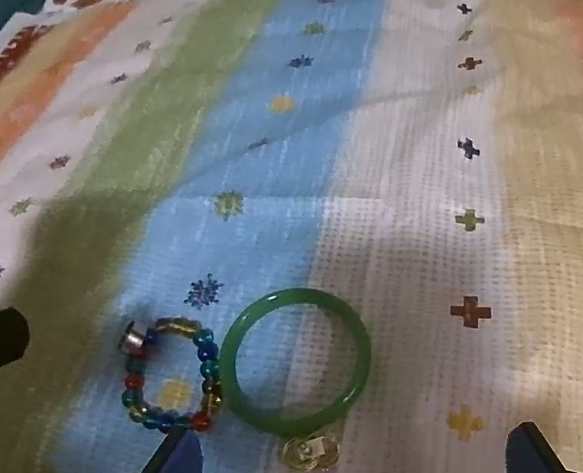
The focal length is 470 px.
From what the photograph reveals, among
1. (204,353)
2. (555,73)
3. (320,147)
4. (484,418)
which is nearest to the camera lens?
(484,418)

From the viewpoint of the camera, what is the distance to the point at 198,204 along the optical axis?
0.296m

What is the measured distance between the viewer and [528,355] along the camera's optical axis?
19.2cm

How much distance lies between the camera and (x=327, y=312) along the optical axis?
0.751ft

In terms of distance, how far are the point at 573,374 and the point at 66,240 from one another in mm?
320

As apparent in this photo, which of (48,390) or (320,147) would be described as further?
(320,147)

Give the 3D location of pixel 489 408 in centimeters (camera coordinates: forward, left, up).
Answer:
(18.1, -8.5, -7.3)

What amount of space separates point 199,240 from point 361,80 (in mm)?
181

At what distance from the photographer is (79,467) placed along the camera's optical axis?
0.202 m

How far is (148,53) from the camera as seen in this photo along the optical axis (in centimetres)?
46.2

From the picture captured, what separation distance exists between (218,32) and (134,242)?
0.275 metres

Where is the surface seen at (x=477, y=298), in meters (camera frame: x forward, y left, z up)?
(0.217, -0.091, -0.029)

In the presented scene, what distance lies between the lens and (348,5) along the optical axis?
44.9cm

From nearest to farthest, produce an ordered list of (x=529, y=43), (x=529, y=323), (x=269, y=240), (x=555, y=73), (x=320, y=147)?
1. (x=529, y=323)
2. (x=269, y=240)
3. (x=320, y=147)
4. (x=555, y=73)
5. (x=529, y=43)

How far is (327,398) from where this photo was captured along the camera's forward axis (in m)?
0.201

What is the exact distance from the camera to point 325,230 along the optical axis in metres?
0.262

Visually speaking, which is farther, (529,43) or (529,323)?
(529,43)

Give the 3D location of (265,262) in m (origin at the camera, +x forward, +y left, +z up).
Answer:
(0.258, 0.014, -0.014)

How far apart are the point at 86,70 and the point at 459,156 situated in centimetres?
41.5

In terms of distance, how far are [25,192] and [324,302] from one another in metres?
0.283

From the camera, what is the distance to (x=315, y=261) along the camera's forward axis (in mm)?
250

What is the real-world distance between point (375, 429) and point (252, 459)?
56 mm

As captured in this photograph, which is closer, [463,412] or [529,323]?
[463,412]
